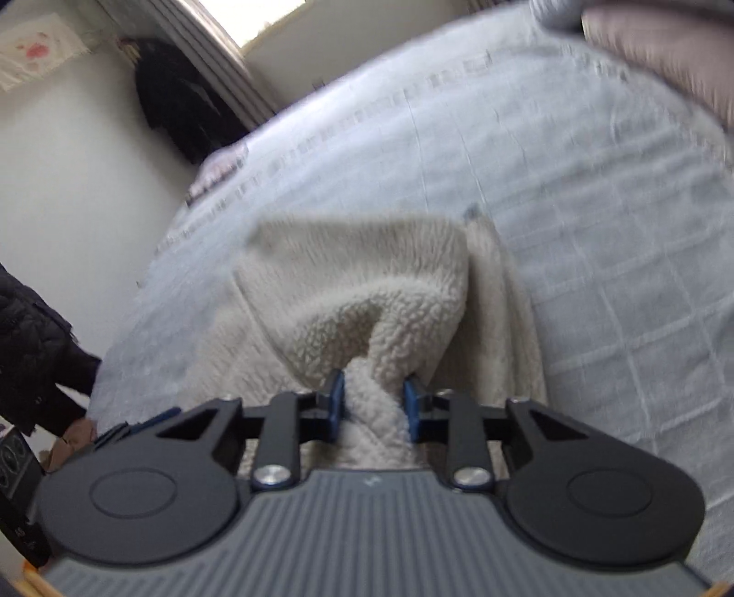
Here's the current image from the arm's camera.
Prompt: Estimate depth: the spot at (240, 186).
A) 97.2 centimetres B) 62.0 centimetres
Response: A)

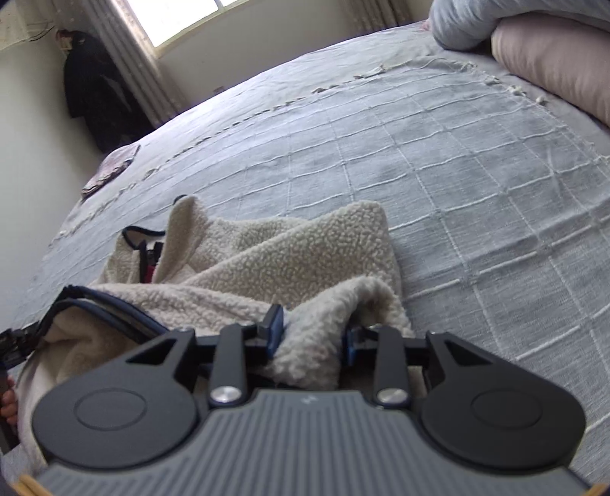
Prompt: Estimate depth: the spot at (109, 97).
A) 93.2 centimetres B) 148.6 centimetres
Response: B)

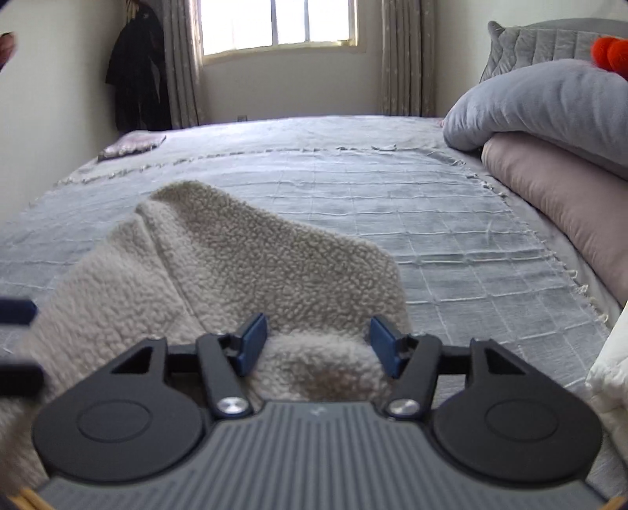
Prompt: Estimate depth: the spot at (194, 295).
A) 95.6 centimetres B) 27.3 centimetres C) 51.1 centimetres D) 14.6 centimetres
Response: D)

